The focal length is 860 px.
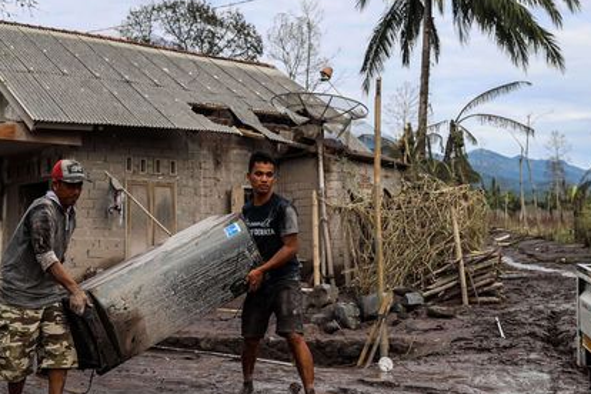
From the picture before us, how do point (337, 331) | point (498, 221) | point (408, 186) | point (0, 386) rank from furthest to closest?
point (498, 221), point (408, 186), point (337, 331), point (0, 386)

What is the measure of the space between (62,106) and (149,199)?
8.11 ft

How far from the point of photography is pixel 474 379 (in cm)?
844

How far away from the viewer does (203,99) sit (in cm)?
1821

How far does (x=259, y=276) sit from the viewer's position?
235 inches

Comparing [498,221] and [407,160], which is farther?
[498,221]

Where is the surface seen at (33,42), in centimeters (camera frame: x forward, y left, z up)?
(1779, 556, 329)

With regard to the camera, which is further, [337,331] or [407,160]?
[407,160]

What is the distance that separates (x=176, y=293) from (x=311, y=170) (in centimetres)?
1130

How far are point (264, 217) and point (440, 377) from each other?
126 inches

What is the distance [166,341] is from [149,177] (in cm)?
562

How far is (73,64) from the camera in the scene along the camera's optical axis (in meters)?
17.5

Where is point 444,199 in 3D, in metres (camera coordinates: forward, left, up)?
(13.23, -2.25, -0.03)

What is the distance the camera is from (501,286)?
13337 millimetres

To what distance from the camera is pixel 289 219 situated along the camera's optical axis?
614 cm

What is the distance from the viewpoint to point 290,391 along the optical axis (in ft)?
23.2

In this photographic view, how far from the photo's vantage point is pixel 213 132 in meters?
16.5

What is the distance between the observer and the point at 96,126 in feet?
49.4

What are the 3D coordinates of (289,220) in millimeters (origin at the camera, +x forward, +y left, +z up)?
(6137, 49, -167)

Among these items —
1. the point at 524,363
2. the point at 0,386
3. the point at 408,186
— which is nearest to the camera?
the point at 0,386

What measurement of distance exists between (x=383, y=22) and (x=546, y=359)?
50.4ft

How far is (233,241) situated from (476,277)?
7951 mm

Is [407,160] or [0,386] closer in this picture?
[0,386]
